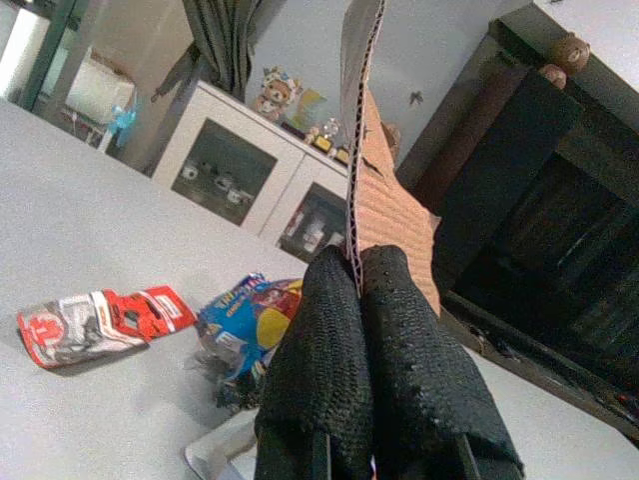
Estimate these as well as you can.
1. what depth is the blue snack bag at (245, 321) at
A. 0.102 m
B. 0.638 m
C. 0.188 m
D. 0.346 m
D
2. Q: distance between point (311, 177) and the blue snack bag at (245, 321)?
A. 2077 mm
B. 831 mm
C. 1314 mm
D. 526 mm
B
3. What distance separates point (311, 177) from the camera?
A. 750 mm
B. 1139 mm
B
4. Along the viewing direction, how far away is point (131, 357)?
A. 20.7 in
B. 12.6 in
B
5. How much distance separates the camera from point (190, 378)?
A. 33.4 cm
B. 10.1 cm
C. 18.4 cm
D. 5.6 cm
A
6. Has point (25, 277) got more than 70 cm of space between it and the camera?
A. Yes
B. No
B
